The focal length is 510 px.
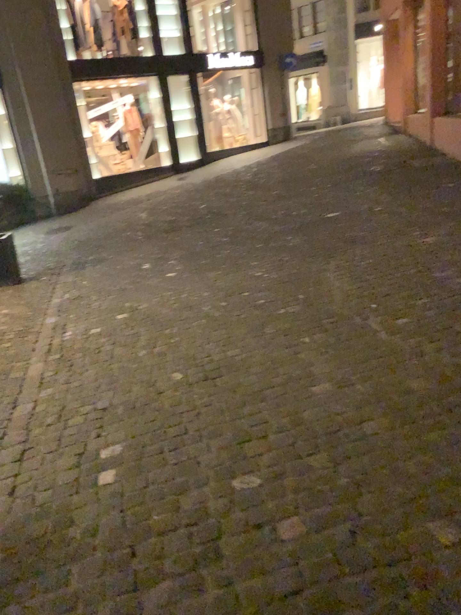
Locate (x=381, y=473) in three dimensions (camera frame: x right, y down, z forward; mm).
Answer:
(570, 645, 1915)

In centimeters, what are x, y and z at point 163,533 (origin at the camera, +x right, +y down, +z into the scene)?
(-24, 83, 183)

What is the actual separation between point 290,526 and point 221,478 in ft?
1.31

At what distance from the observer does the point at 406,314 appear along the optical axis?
319 cm

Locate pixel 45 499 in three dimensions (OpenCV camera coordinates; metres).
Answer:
(-0.78, 0.84, 2.17)

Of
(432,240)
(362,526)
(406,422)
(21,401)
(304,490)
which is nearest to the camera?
(362,526)

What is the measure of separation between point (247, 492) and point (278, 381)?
0.85 metres

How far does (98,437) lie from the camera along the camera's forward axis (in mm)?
2551

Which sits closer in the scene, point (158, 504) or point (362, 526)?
point (362, 526)

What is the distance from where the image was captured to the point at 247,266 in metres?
4.95

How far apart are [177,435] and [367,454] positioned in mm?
885

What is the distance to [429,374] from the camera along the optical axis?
2482 mm

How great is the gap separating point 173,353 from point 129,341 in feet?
1.70

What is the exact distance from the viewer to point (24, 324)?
15.3ft

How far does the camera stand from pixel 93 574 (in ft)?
5.60

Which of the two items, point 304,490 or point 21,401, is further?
point 21,401

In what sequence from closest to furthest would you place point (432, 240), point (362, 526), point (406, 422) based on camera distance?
point (362, 526) < point (406, 422) < point (432, 240)

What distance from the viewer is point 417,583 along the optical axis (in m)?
1.46

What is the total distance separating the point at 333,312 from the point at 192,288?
1.61m

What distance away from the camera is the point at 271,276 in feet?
14.8

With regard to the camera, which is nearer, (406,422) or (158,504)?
(158,504)

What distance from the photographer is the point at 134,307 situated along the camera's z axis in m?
4.50

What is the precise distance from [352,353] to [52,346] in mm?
2364
